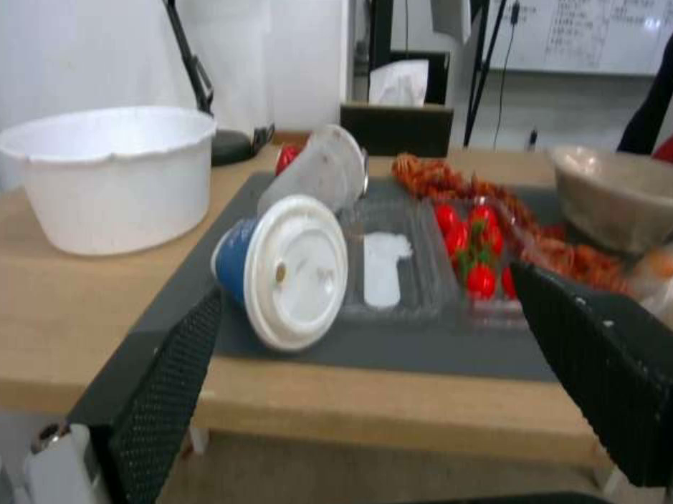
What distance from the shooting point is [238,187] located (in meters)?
0.558

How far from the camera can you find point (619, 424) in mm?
75

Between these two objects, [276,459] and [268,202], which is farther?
[276,459]

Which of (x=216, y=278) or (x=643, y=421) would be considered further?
(x=216, y=278)

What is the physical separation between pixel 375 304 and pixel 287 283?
0.099 metres

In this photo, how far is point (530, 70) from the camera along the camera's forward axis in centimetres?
232.7

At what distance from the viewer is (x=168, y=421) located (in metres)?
0.082

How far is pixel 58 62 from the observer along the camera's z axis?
0.802 metres

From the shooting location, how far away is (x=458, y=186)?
1.677 ft

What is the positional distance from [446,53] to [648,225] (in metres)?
2.311

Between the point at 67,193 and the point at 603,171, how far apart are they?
662mm

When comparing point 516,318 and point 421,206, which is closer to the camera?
point 516,318

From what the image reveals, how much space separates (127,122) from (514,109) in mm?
2716

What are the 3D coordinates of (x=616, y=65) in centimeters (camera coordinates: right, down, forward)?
(182.9, -91.6, 228.6)

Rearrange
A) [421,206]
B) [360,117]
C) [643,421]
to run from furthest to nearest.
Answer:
1. [360,117]
2. [421,206]
3. [643,421]

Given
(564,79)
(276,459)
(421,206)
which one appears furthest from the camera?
(564,79)

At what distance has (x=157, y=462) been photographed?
0.077m

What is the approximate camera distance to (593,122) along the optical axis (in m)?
2.570

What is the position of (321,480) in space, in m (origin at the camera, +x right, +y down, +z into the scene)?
(-0.047, 0.522, 1.057)

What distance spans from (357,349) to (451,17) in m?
1.275

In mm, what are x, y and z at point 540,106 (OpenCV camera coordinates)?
(1491, -803, 2563)

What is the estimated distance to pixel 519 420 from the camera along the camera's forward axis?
22.3 cm

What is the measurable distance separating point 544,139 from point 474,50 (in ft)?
2.573
